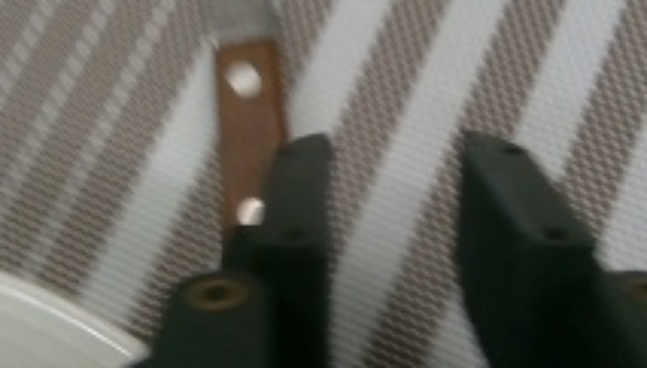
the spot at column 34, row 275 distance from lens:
13.5 centimeters
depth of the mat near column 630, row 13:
13.4 centimeters
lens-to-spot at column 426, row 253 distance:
12.9 centimeters
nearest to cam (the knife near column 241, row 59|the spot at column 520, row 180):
the spot at column 520, row 180
